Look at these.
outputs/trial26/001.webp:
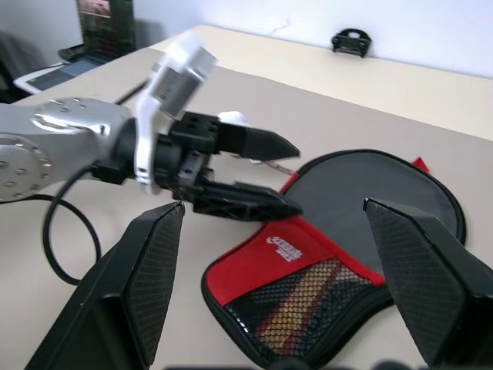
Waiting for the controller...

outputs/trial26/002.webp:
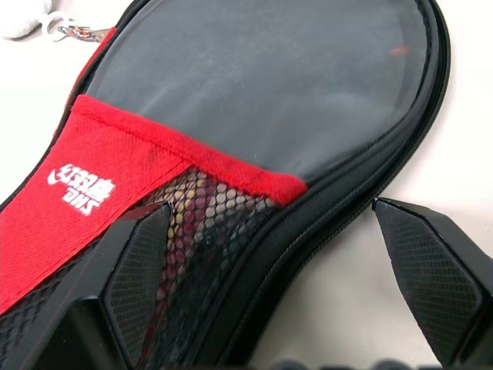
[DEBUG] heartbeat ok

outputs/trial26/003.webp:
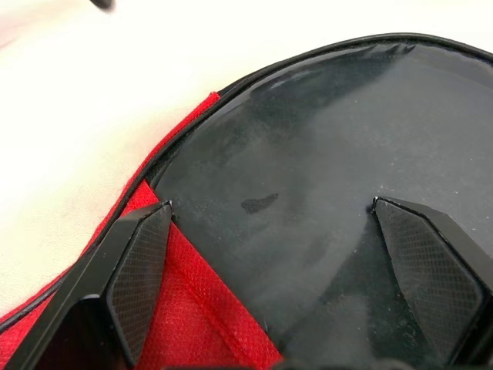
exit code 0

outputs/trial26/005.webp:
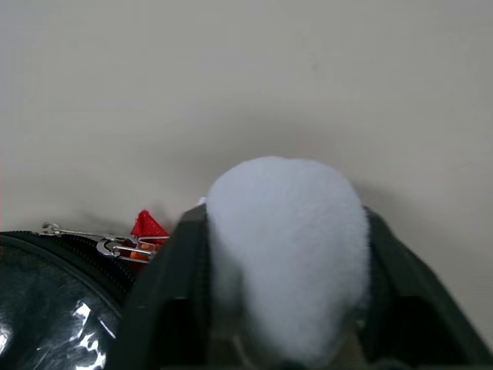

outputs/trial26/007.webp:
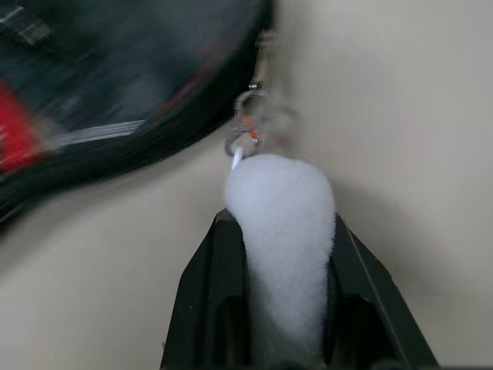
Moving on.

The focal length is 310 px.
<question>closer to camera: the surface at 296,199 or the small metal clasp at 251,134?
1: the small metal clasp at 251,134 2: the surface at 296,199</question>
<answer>2</answer>
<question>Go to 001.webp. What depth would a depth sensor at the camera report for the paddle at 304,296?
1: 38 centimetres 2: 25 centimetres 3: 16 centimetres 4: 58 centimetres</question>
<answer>2</answer>
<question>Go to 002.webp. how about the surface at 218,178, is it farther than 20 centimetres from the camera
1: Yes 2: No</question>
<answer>2</answer>
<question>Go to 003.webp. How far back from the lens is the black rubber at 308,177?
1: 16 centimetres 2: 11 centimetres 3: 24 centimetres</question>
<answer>2</answer>
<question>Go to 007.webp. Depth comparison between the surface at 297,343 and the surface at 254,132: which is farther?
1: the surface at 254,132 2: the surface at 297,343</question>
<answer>1</answer>
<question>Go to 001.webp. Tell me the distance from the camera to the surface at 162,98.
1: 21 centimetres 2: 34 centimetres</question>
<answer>1</answer>
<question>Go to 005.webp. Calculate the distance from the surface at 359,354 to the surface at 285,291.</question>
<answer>3 centimetres</answer>
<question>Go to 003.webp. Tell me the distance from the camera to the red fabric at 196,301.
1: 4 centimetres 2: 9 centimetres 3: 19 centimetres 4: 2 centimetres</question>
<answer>2</answer>
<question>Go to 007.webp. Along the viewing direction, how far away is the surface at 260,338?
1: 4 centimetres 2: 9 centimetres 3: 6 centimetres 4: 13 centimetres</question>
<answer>3</answer>
